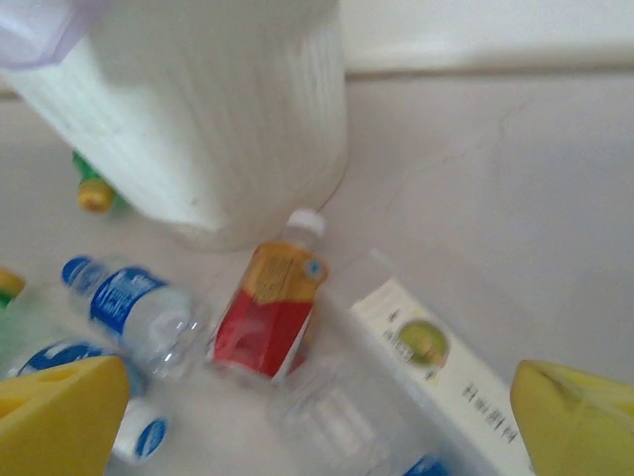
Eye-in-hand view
Would the white cap near [307, 218] remain out ahead of the end effector after it moves 0.1 m forward?
1: Yes
2: No

1

Determine whether the plastic bottle near [142, 311] is within 0.1 m of the end-effector fingertips.
1: No
2: Yes

1

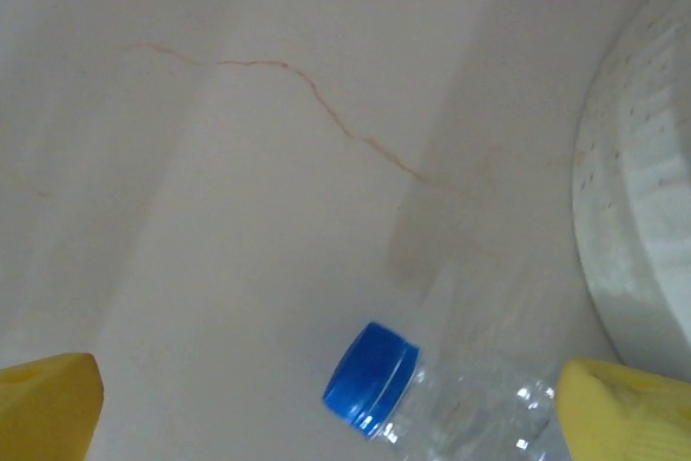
Would the blue-capped bottle near [473, 429] remain out ahead of the end effector after it moves 0.03 m forward?
1: Yes
2: No

1

